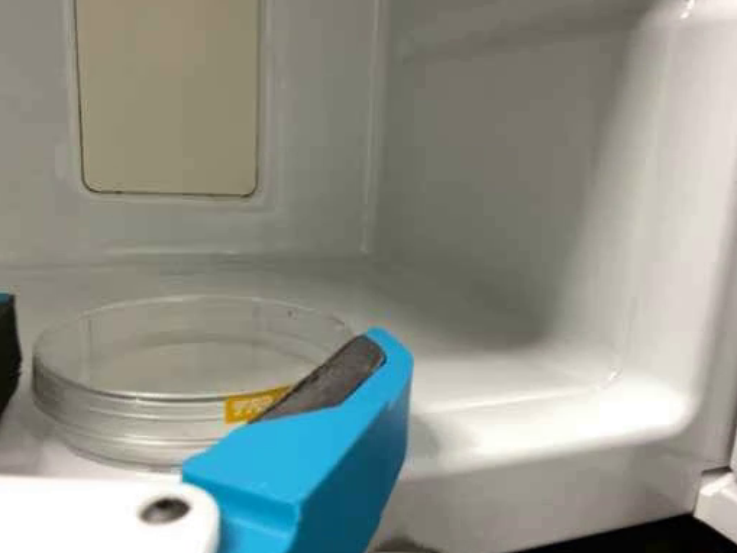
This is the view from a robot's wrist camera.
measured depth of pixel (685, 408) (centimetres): 17
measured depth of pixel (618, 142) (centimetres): 19
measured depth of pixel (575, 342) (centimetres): 21
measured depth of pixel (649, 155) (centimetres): 18
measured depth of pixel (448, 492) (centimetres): 15
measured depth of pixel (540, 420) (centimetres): 17
